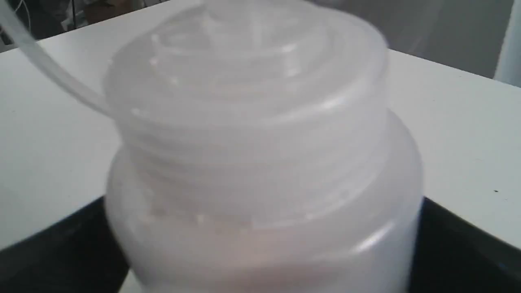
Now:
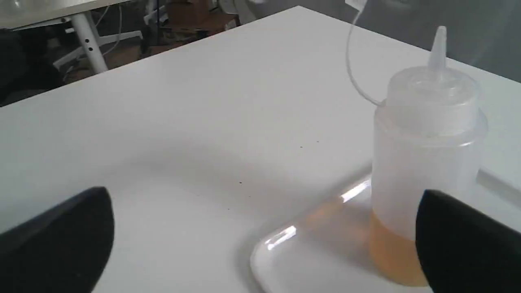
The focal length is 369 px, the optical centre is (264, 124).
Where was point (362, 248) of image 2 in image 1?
out of view
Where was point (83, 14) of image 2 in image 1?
out of view
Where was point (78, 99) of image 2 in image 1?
out of view
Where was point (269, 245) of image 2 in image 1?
out of view
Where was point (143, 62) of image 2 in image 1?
out of view
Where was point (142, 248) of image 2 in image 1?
out of view
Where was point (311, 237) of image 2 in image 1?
out of view
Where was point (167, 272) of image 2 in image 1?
out of view
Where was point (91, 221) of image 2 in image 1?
on the gripper
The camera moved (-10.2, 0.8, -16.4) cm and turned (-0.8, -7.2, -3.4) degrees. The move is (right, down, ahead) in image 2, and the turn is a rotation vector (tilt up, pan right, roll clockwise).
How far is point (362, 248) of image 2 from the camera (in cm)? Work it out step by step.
In image 1: out of view, so can't triangulate
Depth by eye ≈ 34.7 cm
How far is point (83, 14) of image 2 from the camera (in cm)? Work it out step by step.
In image 1: out of view, so can't triangulate
Depth by eye ≈ 131.2 cm
